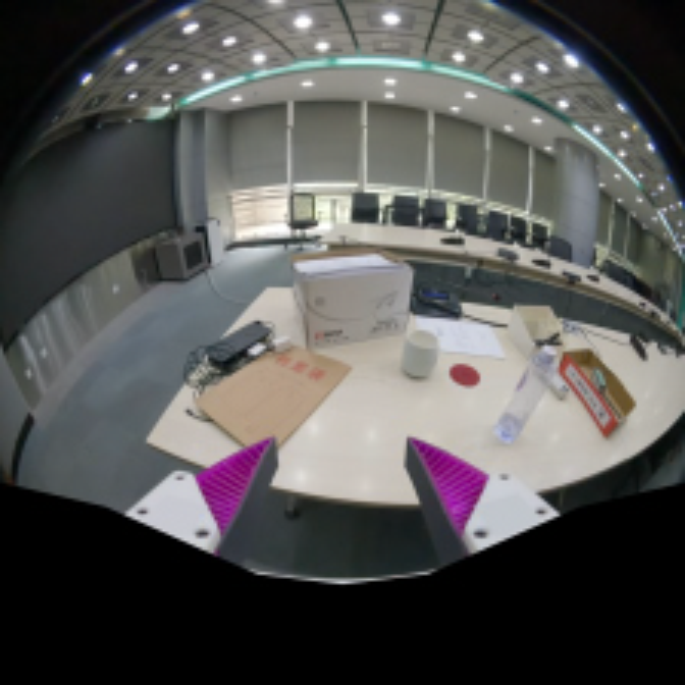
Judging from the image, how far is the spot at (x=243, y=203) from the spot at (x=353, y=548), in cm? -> approximately 560.3 cm
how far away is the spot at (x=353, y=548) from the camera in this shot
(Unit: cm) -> approximately 86.9 cm
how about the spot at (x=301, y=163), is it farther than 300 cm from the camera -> yes
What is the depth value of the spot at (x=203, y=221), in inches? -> approximately 145.6 in
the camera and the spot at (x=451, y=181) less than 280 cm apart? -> no
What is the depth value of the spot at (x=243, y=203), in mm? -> approximately 4584 mm
